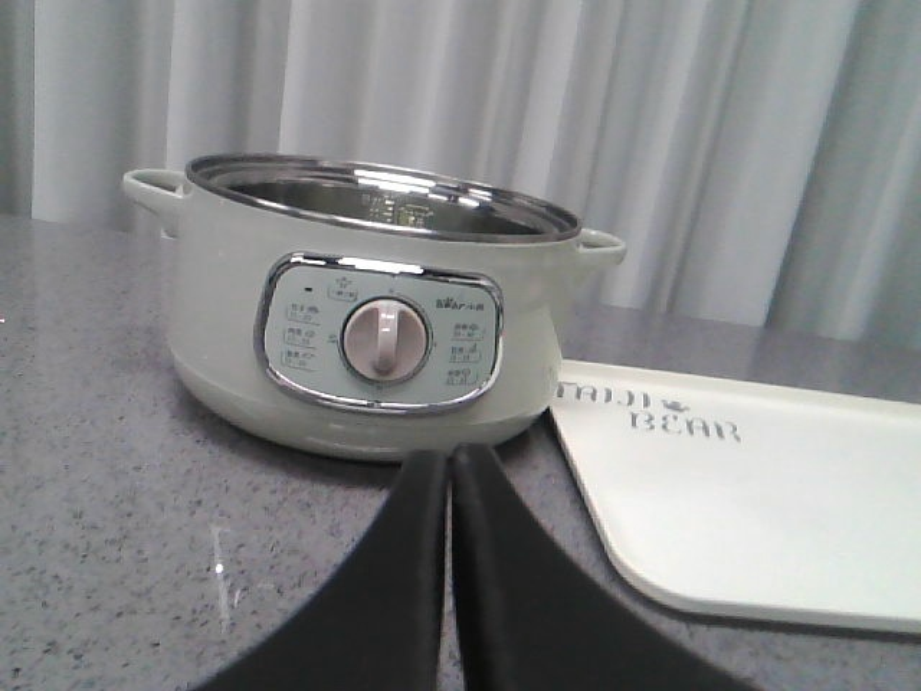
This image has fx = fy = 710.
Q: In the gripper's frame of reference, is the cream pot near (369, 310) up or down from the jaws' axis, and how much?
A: Down: 1.7 in.
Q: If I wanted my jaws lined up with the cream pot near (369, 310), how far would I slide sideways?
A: Left: 1.2 in.
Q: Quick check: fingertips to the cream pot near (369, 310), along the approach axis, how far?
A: 7.9 in.
